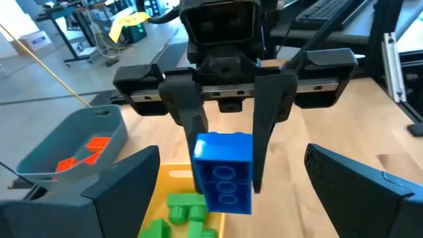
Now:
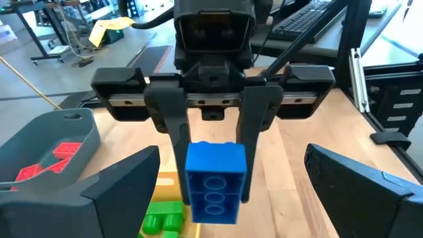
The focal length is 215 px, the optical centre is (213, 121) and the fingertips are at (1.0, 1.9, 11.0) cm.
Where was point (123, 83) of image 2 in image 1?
[141, 80]
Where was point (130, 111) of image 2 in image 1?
[151, 106]
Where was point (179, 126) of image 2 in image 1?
[192, 118]
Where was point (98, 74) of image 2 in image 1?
[118, 72]
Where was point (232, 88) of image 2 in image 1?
[247, 78]
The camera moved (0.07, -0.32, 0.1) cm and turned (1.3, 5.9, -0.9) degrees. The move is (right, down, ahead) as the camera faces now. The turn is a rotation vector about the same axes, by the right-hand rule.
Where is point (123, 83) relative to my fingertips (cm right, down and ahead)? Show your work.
In image 1: (141, 80)
Lens distortion: small
Corrected for the turn = (141, 80) rotated by (-1.3, -5.9, 0.9) degrees = (116, 82)
Shift in x = 116 − 123 = -7 px, too small to triangulate
Depth ≈ 16.3 cm
Right of the camera = (x − centre x) × depth ÷ focal length = (123 − 213) × 16.3 ÷ 215 = -6.8 cm
Down from the camera = (y − centre y) × depth ÷ focal length = (83 − 121) × 16.3 ÷ 215 = -2.9 cm
Offset = (right, down, depth) − fingertips = (-6.8, -2.9, 16.3) − (1.0, 1.9, 11.0) = (-7.8, -4.8, 5.3) cm
Would the fingertips close on that exact spot? no
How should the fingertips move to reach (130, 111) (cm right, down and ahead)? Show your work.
In image 1: (151, 106)
Lens distortion: small
Corrected for the turn = (151, 106) rotated by (-1.3, -5.9, 0.9) degrees = (127, 109)
Shift in x = 127 − 130 = -3 px, too small to triangulate
Depth ≈ 18.6 cm
Right of the camera = (x − centre x) × depth ÷ focal length = (130 − 213) × 18.6 ÷ 215 = -7.2 cm
Down from the camera = (y − centre y) × depth ÷ focal length = (111 − 121) × 18.6 ÷ 215 = -0.9 cm
Offset = (right, down, depth) − fingertips = (-7.2, -0.9, 18.6) − (1.0, 1.9, 11.0) = (-8.2, -2.8, 7.6) cm
Would the fingertips close on that exact spot? no
